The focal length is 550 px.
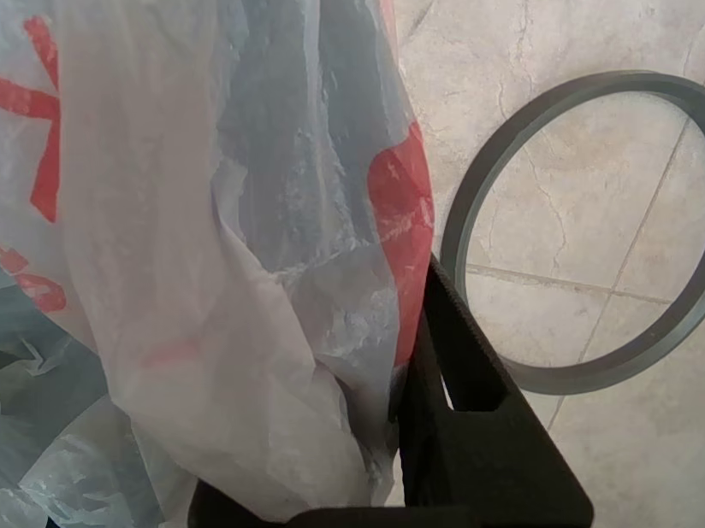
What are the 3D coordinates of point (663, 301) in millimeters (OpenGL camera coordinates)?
(259, -31, -483)

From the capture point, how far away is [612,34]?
364mm

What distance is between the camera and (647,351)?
0.49 m

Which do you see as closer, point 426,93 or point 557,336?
point 426,93

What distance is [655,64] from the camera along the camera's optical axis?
15.18 inches

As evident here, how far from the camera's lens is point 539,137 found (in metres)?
0.39

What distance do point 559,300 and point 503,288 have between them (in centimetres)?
5.4

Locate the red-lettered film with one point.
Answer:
(234, 296)

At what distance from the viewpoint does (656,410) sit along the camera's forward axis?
0.53 m

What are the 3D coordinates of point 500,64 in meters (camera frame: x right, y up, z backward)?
(0.091, 0.125, -0.352)

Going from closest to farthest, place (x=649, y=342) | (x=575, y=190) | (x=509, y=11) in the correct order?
(x=509, y=11), (x=575, y=190), (x=649, y=342)

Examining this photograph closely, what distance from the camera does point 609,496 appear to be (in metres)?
0.55

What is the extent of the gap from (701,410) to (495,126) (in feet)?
1.22

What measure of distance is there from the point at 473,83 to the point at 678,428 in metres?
0.40

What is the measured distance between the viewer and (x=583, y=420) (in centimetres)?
50.4

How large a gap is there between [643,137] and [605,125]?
0.122 ft

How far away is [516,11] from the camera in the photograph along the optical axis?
0.34m

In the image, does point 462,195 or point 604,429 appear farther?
point 604,429
